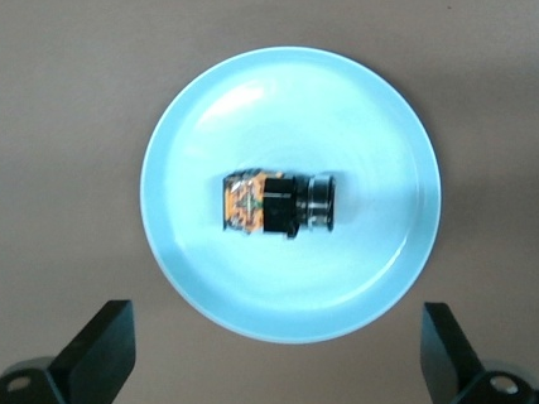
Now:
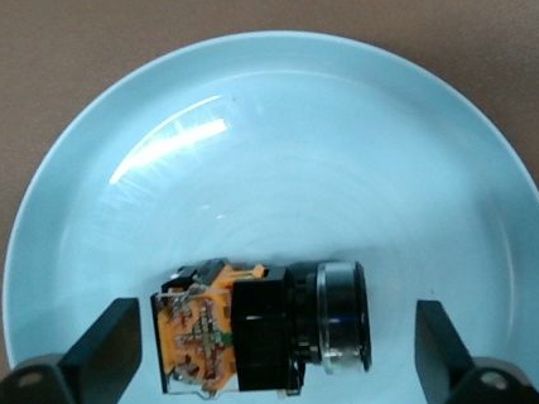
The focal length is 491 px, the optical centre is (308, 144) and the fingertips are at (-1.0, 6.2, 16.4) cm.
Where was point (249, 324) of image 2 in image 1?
[272, 198]
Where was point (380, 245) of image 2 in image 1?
[347, 169]
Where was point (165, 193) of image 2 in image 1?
[232, 128]
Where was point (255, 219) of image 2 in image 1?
[279, 147]
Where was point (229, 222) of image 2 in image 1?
[264, 148]
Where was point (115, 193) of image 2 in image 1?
[203, 126]
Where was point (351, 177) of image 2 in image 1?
[335, 130]
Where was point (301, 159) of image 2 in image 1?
[308, 117]
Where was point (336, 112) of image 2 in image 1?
[331, 94]
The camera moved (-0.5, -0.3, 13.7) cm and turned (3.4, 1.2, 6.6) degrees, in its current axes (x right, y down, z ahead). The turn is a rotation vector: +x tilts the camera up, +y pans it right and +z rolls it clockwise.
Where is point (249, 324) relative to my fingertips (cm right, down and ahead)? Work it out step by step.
In image 1: (272, 198)
Lens distortion: small
With the camera's turn undone = (272, 198) rotated by (-3.4, -1.2, -6.6) degrees = (270, 232)
Parallax in y = 232 - 324 = -92 px
Pixels from centre = 232 - 144 = 88 px
Depth = (focal length · move down - pixels from centre · move ahead) / parallax = (491 · (-0.3) - 88 · 13.7) / (-92) = (-147.3 - 1205.6) / (-92) = -1352.9 / (-92) = 14.7 cm
Right of the camera = (x - centre x) · depth / focal length = (249 - 308) · 14.7 / 491 = -1.8 cm
Down from the camera = (y - centre y) · depth / focal length = (324 - 144) · 14.7 / 491 = 5.4 cm
From the fingertips = (right, down, depth) - fingertips = (-1.8, 5.4, 14.7) - (-1.0, 6.2, 16.4) = (-0.8, -0.8, -1.7) cm
Between the fingers? yes
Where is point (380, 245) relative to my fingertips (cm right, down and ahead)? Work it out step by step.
In image 1: (347, 169)
Lens distortion: small
With the camera's turn undone = (347, 169) rotated by (-3.4, -1.2, -6.6) degrees = (341, 194)
Parallax in y = 194 - 245 = -51 px
Pixels from centre = 194 - 144 = 50 px
Depth = (focal length · move down - pixels from centre · move ahead) / parallax = (491 · (-0.3) - 50 · 13.7) / (-51) = (-147.3 - 685) / (-51) = -832.3 / (-51) = 16.3 cm
Right of the camera = (x - centre x) · depth / focal length = (380 - 308) · 16.3 / 491 = 2.4 cm
Down from the camera = (y - centre y) · depth / focal length = (245 - 144) · 16.3 / 491 = 3.4 cm
From the fingertips = (right, down, depth) - fingertips = (2.4, 3.4, 16.3) - (-1.0, 6.2, 16.4) = (3.4, -2.8, -0.1) cm
Between the fingers? no
